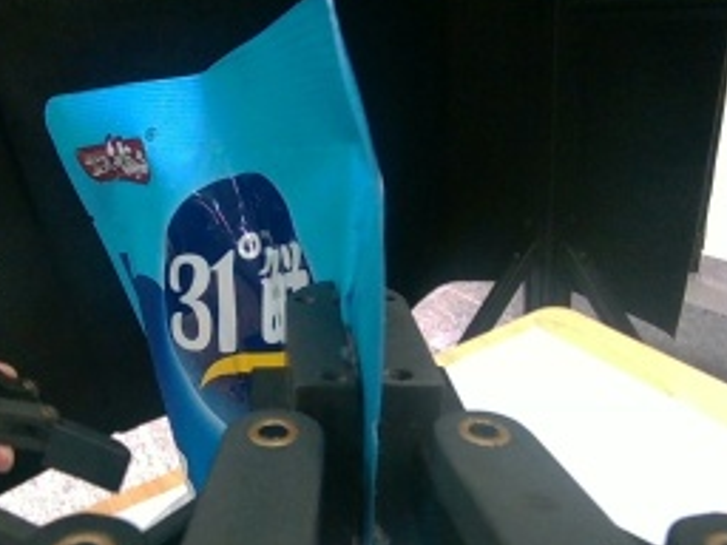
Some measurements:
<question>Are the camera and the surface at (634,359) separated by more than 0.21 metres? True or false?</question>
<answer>true</answer>
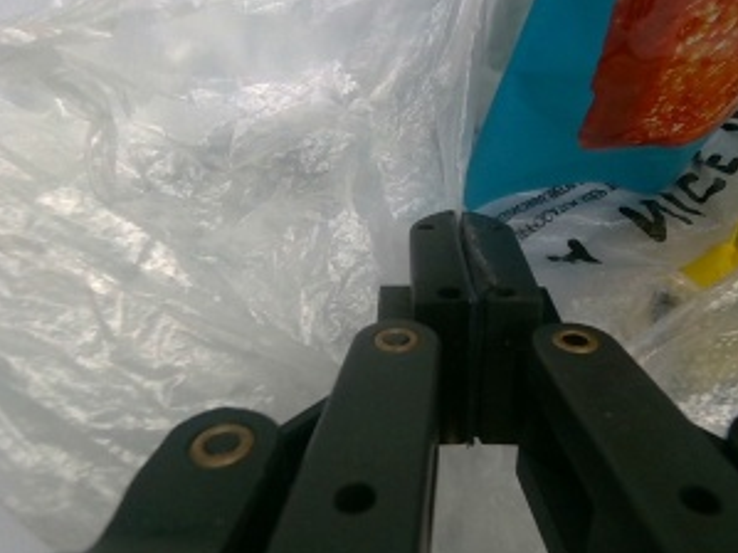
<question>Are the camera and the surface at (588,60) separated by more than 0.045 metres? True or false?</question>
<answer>true</answer>
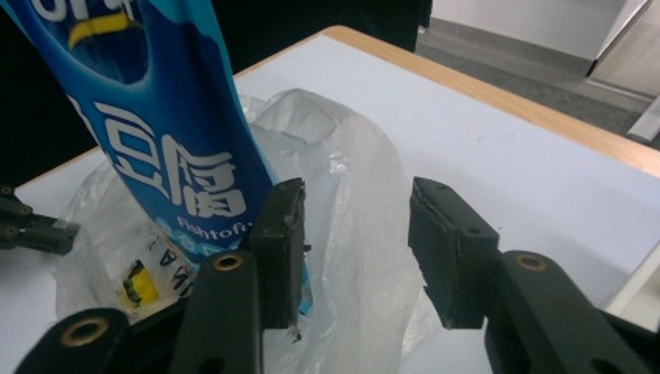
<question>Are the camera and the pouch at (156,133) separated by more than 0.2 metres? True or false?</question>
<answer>false</answer>
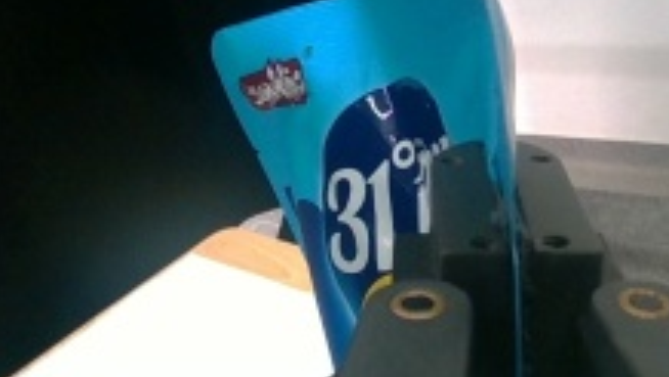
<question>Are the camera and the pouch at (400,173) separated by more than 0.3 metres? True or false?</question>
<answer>false</answer>
